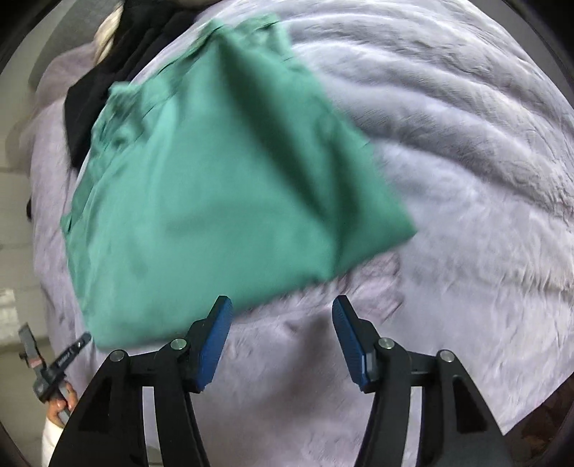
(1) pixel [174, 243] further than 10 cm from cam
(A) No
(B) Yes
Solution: B
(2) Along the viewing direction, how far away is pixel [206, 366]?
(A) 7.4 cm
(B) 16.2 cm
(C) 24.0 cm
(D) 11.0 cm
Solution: A
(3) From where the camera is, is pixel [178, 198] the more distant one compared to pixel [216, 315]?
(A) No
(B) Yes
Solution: B
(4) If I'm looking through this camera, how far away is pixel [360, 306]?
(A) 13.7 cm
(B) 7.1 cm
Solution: A
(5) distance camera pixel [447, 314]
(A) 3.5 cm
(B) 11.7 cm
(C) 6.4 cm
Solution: B
